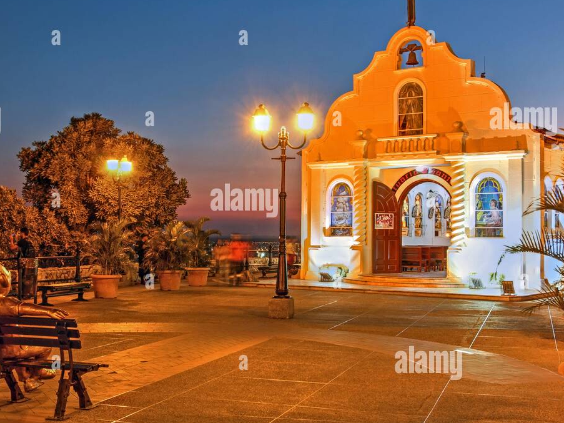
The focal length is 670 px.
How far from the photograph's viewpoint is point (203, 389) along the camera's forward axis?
24.1 feet

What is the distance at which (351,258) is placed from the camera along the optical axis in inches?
965

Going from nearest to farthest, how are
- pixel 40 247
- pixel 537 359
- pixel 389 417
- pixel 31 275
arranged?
pixel 389 417 → pixel 537 359 → pixel 31 275 → pixel 40 247

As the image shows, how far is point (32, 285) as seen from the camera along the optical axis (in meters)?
16.4

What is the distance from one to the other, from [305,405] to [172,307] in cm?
981

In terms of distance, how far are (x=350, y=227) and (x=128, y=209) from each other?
918cm

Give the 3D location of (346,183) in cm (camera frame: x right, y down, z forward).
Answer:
(239, -103, 2516)

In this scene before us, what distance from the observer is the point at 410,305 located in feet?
56.4

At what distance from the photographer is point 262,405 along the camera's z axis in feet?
22.0

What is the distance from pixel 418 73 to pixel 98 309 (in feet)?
47.3

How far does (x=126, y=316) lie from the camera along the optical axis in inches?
555

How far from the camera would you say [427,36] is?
24124mm

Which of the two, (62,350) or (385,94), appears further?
(385,94)

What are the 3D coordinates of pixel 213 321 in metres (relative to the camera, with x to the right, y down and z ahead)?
(-1.39, 2.22, 13.51)

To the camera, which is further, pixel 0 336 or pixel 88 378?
pixel 88 378

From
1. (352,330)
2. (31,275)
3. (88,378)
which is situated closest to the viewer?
(88,378)

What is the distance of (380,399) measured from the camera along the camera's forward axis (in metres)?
7.04

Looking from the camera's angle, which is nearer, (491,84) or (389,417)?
(389,417)

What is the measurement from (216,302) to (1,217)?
46.3 ft

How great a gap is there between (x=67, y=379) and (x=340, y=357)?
4.28 meters

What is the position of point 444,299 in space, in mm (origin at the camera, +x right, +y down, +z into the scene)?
(4539, 2472, 19131)

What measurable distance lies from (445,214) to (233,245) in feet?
33.3

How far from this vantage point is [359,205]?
24554 mm
